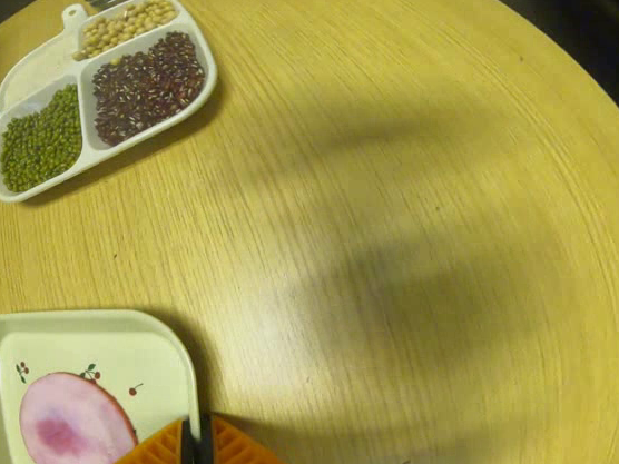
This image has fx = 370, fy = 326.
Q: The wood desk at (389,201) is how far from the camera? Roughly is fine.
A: 15 cm
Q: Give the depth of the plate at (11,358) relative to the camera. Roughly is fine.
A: 13 cm
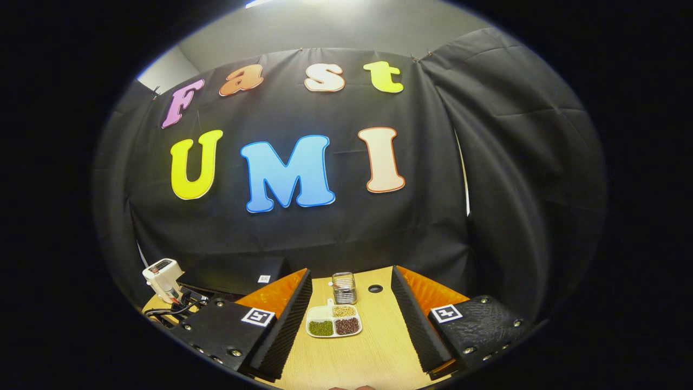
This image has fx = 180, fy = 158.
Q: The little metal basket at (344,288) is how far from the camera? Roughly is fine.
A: 50 cm
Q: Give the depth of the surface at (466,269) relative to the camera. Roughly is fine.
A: 73 cm
